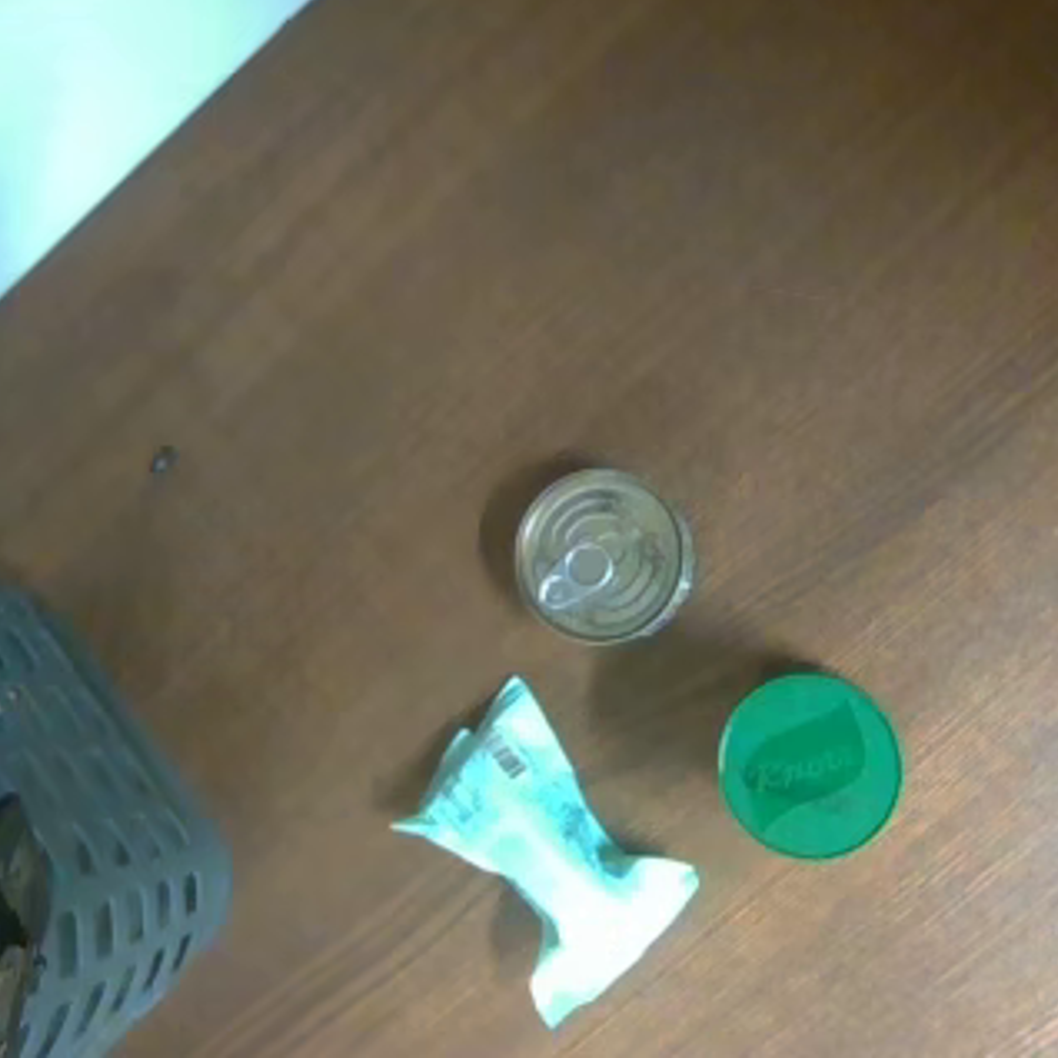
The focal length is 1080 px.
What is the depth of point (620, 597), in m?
0.468
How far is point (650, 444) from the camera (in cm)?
50.7
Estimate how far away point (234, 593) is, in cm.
54.0
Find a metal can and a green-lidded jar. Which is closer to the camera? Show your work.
Metal can: pixel (600, 530), depth ~ 47.3 cm
Green-lidded jar: pixel (810, 756), depth ~ 38.8 cm
Compare the depths: 38.8 < 47.3
Closer: green-lidded jar
